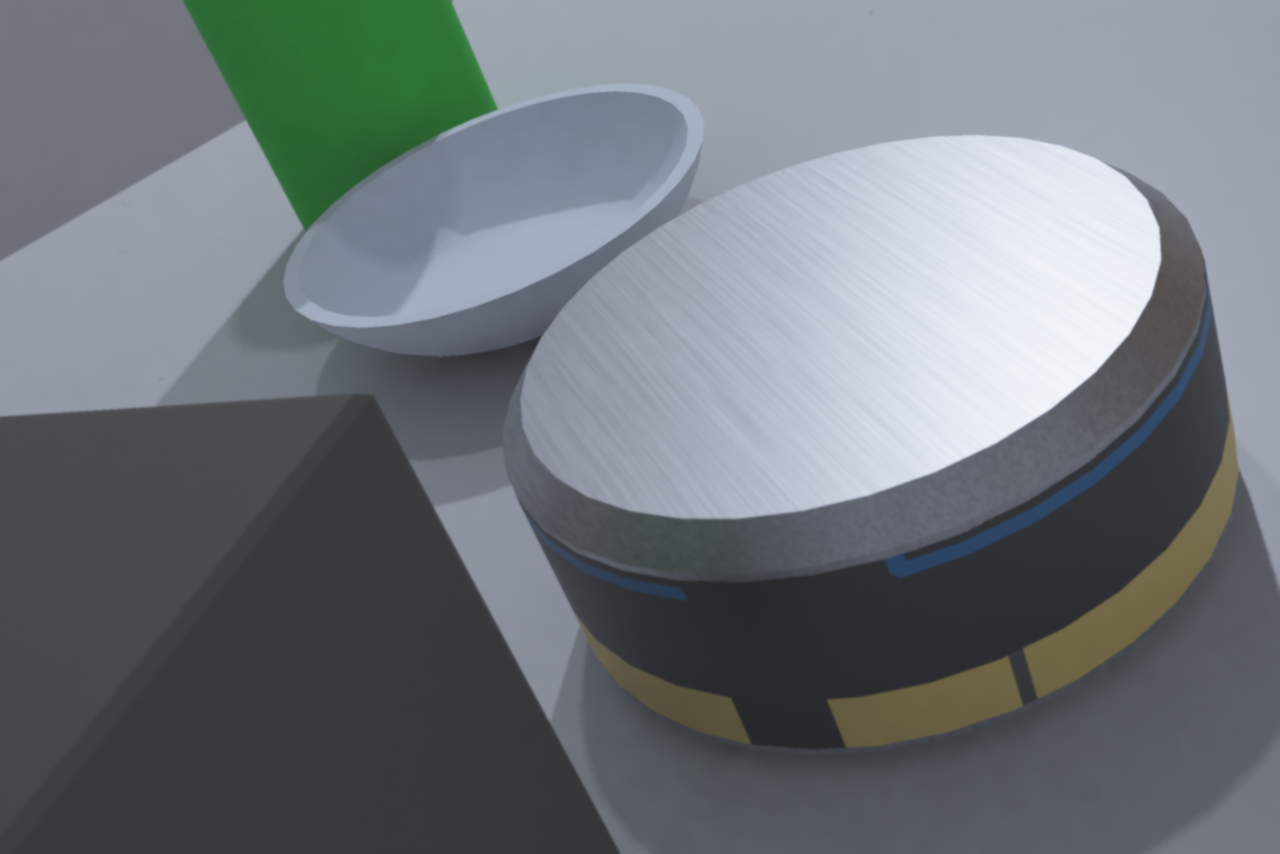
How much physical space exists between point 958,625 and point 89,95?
288.9cm

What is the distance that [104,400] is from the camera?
0.321 meters

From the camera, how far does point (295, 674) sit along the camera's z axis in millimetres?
104

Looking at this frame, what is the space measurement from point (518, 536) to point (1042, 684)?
91 mm

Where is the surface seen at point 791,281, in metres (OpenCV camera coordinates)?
(0.019, -0.018, 0.192)

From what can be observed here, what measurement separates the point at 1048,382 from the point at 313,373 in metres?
0.174

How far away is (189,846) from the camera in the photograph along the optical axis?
3.76 inches

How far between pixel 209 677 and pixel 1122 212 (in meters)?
0.122

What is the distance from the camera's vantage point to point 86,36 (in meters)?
2.758

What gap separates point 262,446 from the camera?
0.110 meters

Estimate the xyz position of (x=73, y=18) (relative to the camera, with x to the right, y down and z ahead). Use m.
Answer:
(-0.989, -0.713, 2.738)

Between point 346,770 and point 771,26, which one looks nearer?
point 346,770

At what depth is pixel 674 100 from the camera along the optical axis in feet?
0.952

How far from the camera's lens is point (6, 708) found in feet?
0.310

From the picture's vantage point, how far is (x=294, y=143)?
324 millimetres

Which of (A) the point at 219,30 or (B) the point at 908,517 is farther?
(A) the point at 219,30

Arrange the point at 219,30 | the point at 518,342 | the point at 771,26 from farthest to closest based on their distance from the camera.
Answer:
the point at 771,26
the point at 219,30
the point at 518,342
